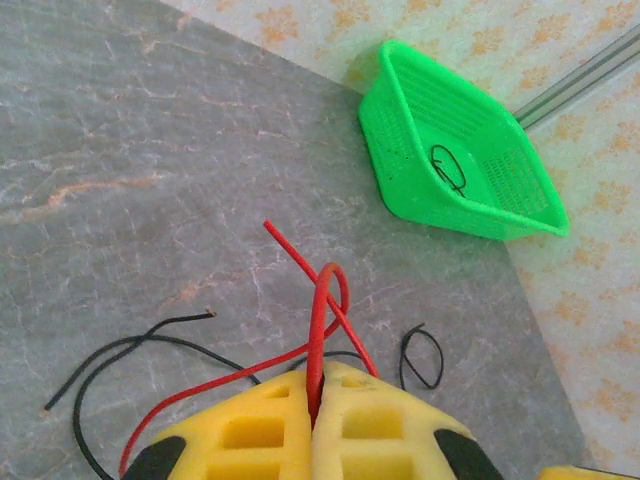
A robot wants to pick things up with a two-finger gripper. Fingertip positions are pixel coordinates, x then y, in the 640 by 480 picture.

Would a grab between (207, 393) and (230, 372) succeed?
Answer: No

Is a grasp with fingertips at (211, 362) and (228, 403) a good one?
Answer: Yes

